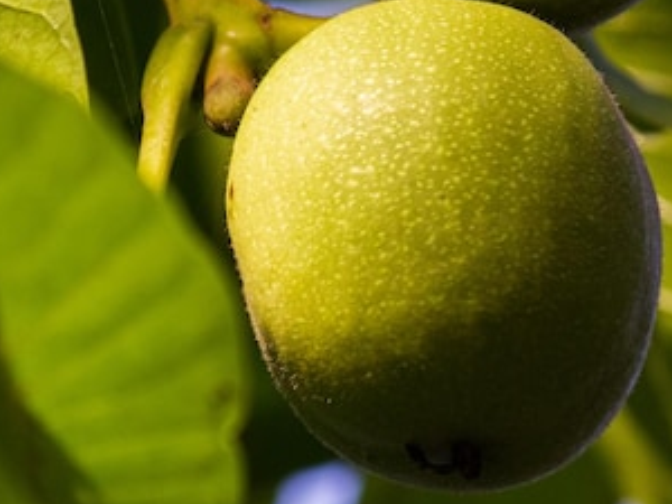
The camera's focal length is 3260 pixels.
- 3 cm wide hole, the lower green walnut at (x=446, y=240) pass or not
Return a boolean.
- false
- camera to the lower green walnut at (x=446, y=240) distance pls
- approx. 28.5 cm
